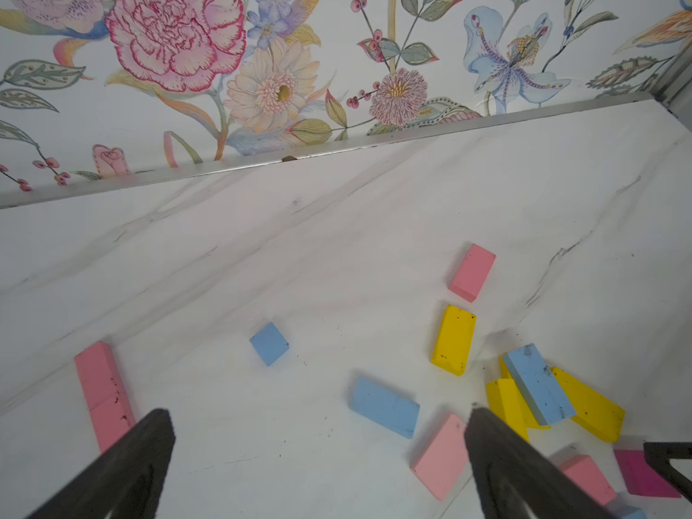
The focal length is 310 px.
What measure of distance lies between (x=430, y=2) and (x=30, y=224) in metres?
0.600

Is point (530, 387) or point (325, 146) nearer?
point (530, 387)

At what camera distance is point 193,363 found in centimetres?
31.4

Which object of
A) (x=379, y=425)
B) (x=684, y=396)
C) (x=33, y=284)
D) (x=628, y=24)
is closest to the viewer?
(x=379, y=425)

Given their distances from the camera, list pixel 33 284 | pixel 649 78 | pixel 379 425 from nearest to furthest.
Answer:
pixel 379 425 → pixel 33 284 → pixel 649 78

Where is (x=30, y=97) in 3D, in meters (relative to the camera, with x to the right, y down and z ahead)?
(-0.393, -0.188, 0.347)

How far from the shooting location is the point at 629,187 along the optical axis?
0.445 meters

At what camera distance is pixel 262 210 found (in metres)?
0.411

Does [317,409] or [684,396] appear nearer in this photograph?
[317,409]

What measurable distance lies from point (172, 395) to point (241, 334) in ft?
0.279

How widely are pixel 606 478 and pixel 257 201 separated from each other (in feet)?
1.463

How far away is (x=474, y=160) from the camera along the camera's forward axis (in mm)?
464

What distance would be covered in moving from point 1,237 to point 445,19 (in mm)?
655

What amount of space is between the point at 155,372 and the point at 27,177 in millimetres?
377

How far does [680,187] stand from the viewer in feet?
1.469

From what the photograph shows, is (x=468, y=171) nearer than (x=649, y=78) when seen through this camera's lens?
Yes

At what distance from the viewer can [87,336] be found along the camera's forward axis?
0.322 m

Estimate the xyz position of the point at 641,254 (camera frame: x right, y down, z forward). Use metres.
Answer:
(0.348, -0.007, 0.397)

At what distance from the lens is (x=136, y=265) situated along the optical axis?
365 mm

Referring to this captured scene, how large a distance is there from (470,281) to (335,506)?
0.244 meters

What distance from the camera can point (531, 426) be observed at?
11.57 inches

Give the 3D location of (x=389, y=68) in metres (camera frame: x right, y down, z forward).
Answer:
(0.061, -0.258, 0.444)

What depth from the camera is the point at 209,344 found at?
1.065ft
